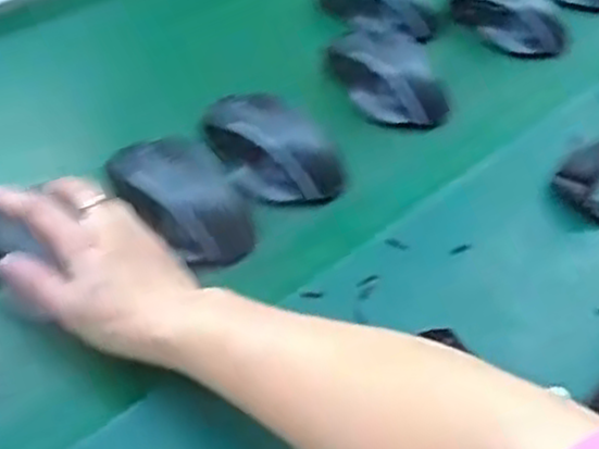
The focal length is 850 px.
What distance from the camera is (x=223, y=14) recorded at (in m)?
1.062

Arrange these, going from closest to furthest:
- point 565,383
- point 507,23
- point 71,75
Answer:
point 565,383
point 507,23
point 71,75

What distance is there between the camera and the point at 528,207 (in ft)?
1.931

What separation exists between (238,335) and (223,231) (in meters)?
0.152

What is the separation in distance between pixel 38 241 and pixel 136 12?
23.41 inches

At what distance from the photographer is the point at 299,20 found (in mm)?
1094

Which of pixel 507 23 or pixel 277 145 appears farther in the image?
pixel 507 23

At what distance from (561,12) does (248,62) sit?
17.05 inches

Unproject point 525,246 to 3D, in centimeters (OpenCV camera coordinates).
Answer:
(15.2, 1.5, 56.4)

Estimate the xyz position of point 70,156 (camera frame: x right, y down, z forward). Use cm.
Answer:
(-25.1, -7.5, 93.2)

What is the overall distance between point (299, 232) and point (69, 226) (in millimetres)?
161

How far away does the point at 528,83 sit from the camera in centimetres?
72.5

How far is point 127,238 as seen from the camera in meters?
0.480

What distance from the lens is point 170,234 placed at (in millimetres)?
538

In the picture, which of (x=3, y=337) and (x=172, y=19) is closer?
(x=3, y=337)

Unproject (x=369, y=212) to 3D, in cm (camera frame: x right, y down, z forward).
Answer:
(4.9, -0.8, 59.7)

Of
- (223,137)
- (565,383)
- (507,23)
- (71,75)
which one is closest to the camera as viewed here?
(565,383)

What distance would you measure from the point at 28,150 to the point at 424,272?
51.7 cm

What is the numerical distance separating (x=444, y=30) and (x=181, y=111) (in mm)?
394

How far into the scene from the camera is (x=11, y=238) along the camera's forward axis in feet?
1.575

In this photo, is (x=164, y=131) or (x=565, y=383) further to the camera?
(x=164, y=131)

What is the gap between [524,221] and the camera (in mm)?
579

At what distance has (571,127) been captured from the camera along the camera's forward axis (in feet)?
2.172
